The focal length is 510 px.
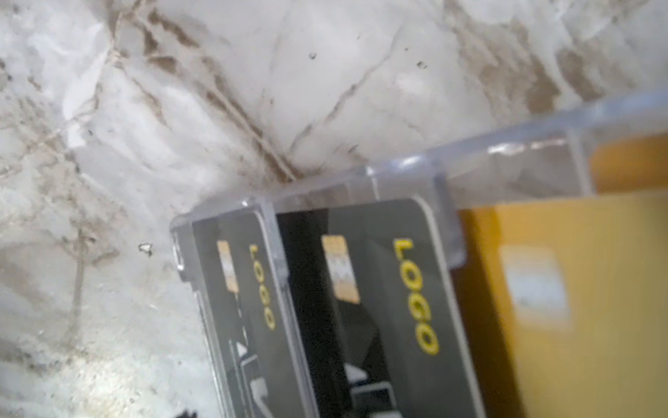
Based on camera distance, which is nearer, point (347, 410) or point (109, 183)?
point (347, 410)

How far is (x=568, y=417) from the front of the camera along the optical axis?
6.8 cm

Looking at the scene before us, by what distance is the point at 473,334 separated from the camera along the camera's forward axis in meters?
0.076

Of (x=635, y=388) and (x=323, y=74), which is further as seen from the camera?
(x=323, y=74)

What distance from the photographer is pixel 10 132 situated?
0.137 m

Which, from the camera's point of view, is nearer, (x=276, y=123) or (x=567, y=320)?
(x=567, y=320)

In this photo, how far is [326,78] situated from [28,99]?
0.285ft

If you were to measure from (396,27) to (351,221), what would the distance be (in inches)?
2.83

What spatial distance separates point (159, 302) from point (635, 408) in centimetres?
11.4

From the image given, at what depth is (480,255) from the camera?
7.2cm

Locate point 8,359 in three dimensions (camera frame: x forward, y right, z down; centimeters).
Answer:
(14.2, -9.5, 4.1)

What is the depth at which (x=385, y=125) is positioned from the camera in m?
0.138

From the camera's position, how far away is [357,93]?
0.137 meters

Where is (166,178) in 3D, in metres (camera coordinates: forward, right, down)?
(0.138, -0.048, -0.008)

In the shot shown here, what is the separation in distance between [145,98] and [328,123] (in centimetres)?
5.2

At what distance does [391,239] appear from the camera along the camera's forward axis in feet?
0.249

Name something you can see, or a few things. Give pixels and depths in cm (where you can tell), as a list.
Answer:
- black credit card [247,354]: 11.7 cm
- stand [521,151]

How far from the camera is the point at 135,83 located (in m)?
0.136
